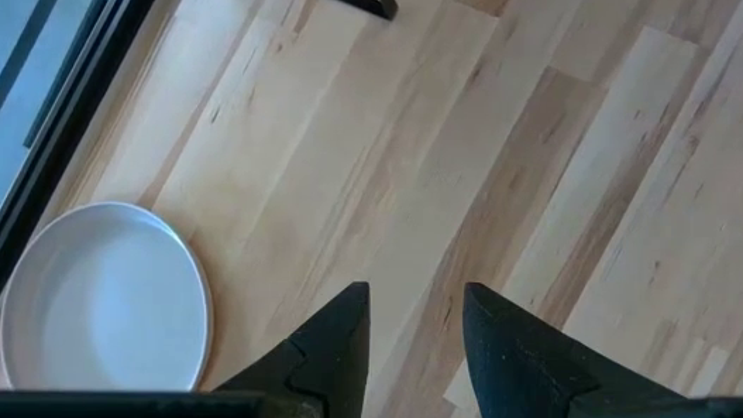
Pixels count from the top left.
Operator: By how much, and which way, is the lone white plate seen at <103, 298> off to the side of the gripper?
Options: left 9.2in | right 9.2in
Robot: left 9.2in
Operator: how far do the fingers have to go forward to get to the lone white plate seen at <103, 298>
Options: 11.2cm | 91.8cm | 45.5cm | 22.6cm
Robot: 22.6cm
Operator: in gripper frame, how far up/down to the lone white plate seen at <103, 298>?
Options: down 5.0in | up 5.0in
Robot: down 5.0in
